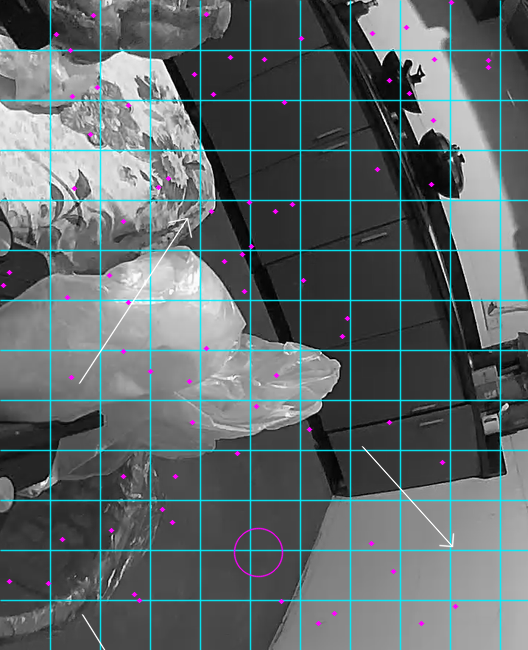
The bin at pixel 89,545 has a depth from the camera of 30.6 cm.
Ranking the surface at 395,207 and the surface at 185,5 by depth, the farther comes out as the surface at 395,207.
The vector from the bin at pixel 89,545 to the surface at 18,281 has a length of 30.0 cm.
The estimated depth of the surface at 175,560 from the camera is 104.8 cm.
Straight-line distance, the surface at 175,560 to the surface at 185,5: 117.4 cm.
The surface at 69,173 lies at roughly 37.0 cm from the camera.
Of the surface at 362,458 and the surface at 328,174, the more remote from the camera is the surface at 362,458.
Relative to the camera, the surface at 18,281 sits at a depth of 8.3 cm.
